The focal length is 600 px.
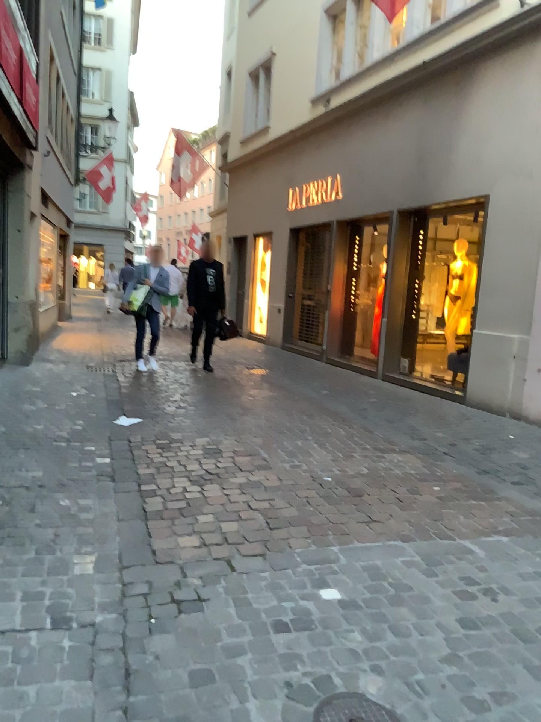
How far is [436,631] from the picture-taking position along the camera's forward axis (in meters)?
2.22

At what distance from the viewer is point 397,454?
464 centimetres

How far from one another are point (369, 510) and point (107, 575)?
5.03ft

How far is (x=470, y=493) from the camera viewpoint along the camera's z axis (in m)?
3.83

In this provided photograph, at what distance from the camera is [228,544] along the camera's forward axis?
288cm

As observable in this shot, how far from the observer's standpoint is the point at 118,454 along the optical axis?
432 centimetres

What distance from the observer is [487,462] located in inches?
179

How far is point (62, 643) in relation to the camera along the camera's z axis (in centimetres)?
205

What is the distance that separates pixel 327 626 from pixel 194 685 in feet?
1.88

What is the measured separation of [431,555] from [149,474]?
1.87 m

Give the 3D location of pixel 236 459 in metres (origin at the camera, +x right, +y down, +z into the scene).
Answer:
(-0.23, 0.76, 4.28)

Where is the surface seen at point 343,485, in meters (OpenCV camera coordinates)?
(0.47, 0.84, 3.83)

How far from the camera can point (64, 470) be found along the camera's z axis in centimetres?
386

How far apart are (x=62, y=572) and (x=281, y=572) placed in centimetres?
93

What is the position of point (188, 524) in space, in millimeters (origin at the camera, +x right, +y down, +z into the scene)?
(-416, 884, 3100)

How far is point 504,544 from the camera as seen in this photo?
10.1ft

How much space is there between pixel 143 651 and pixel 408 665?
0.89m
